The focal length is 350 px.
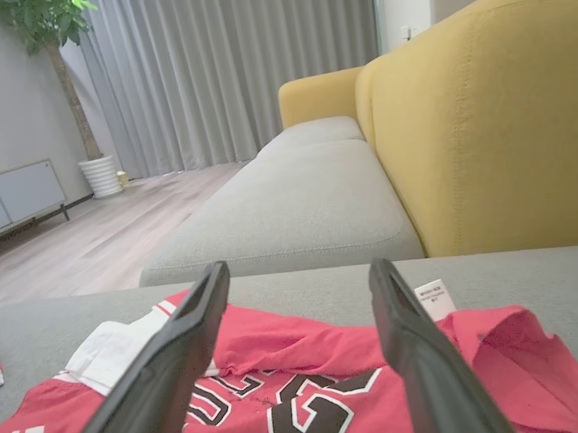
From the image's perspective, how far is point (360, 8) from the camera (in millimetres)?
3384

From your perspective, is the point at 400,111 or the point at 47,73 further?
the point at 47,73

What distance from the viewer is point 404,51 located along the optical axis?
83.7 centimetres

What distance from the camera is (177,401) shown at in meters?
0.071

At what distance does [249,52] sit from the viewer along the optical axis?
3.637m

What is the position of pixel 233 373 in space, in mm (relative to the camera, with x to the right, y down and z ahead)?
(-47, 131, 280)

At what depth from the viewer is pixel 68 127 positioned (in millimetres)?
3409

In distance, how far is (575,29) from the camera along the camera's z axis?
0.418 metres

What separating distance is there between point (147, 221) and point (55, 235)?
715 millimetres

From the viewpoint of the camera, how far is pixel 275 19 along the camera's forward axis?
3512 mm

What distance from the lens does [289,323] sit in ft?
1.019

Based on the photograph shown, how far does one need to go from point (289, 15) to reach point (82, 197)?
2689 millimetres

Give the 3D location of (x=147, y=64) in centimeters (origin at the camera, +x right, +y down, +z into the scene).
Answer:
(-150.9, -161.3, 381.9)

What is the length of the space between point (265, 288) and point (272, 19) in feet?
12.092

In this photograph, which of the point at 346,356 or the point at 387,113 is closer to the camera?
the point at 346,356

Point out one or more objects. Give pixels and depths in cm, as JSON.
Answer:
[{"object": "jersey", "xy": [301, 377], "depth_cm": 25.9}]

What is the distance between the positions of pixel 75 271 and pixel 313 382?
179.9cm

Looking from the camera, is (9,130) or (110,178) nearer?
(9,130)
